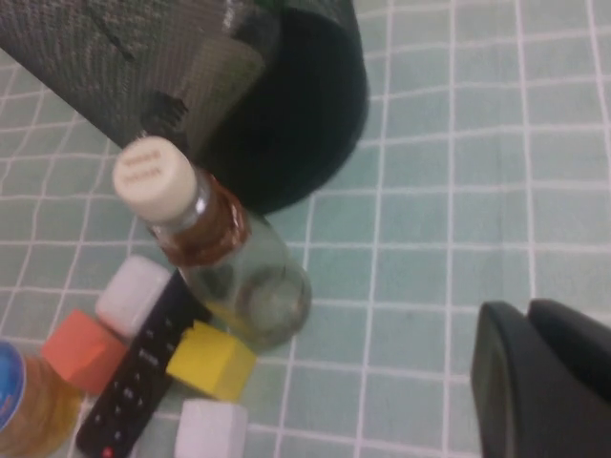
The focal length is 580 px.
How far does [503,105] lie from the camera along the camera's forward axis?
48.3 cm

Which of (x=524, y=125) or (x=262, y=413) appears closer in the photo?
(x=262, y=413)

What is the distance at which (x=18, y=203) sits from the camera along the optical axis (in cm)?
60.6

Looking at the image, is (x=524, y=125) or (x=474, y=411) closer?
(x=474, y=411)

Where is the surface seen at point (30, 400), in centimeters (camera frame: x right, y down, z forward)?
(-18.0, 10.5, 38.5)

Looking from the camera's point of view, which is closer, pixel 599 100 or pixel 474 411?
pixel 474 411

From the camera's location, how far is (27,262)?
552 mm

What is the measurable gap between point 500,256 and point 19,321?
40.6 cm

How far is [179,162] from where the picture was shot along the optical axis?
0.257 metres

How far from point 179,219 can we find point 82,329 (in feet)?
0.625

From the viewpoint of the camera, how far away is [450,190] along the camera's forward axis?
457 mm

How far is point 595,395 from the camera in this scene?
0.083 metres

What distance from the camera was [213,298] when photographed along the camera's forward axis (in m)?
0.330

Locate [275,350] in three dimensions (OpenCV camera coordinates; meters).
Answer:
(-0.021, 0.080, 0.424)

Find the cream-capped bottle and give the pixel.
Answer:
(215, 252)

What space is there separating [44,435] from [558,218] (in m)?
0.394

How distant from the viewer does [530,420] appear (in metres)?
0.073

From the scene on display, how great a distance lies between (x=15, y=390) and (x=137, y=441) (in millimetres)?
90
